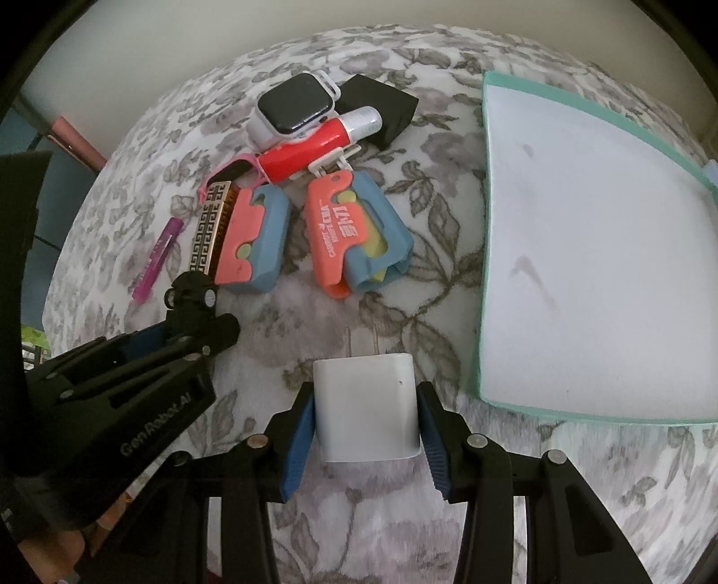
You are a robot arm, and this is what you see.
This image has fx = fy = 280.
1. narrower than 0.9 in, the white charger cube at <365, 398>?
no
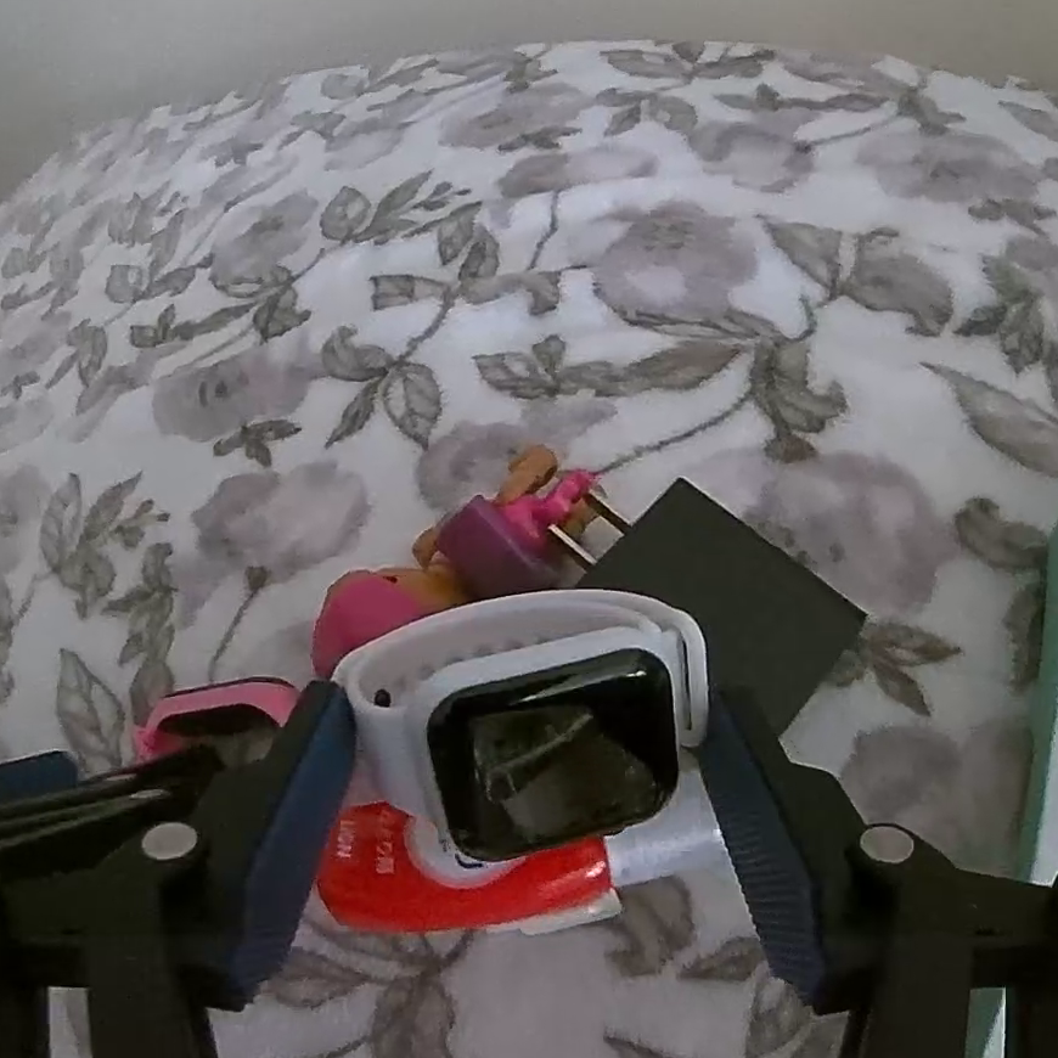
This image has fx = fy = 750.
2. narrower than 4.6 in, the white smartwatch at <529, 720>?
yes
